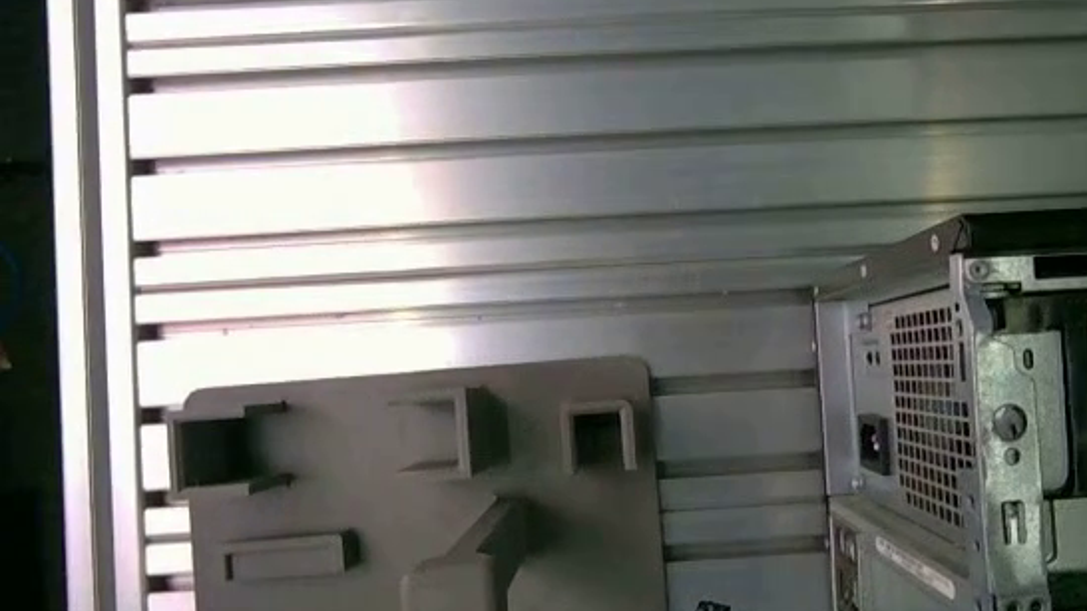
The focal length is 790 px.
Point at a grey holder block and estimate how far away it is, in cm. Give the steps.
Location: (456, 594)
Opposite edges: (401, 583), (508, 583)
Span in pixels = 508 − 401 = 107 px
Real span ≈ 3.2 cm
Distance from the camera = focal length × real span ÷ span in pixels = 790 × 3.2 ÷ 107 = 23.6 cm
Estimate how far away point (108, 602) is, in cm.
37.1
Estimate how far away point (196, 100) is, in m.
0.378
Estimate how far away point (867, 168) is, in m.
0.383
